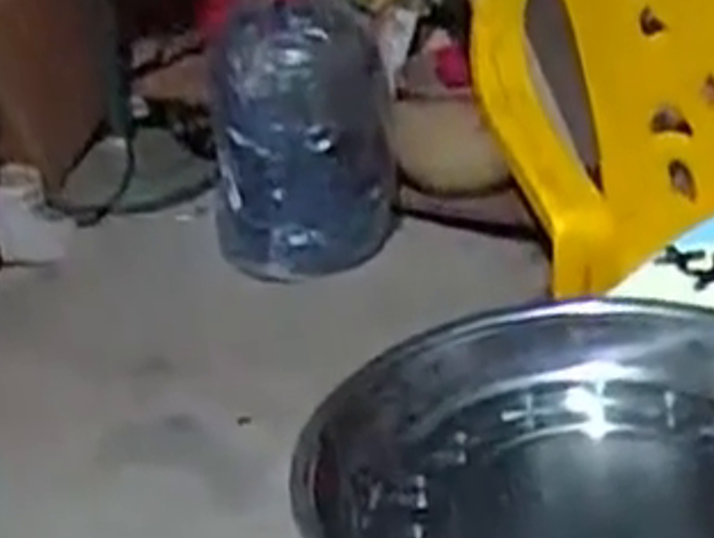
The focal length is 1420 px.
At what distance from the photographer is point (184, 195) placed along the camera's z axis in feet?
9.131

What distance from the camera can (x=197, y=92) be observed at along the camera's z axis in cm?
274.0

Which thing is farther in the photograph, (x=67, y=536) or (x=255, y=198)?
(x=255, y=198)

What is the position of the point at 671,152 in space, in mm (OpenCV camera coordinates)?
(354, -131, 1594)

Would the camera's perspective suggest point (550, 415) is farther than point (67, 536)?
No

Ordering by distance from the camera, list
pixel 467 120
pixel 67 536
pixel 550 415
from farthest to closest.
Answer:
pixel 467 120, pixel 67 536, pixel 550 415

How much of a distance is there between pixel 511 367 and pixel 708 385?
0.071 meters

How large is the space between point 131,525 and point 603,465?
1.475 m

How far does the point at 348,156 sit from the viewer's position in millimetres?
2483

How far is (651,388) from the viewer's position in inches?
19.73

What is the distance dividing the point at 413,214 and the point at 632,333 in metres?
2.092

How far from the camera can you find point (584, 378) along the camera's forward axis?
508 mm

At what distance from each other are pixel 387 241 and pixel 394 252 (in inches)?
1.24

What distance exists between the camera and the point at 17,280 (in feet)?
8.768

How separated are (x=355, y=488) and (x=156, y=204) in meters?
2.466

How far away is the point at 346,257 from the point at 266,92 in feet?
1.249

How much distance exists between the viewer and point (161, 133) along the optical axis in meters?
2.907

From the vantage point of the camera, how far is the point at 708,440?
48.2cm

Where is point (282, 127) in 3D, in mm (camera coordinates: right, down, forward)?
(-128, -244, 2471)

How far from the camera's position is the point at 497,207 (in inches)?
101.62

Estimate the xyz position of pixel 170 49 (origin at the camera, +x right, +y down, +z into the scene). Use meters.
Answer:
(-0.363, -0.428, 2.809)

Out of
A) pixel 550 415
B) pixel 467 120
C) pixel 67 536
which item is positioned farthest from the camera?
pixel 467 120

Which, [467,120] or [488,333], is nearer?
[488,333]
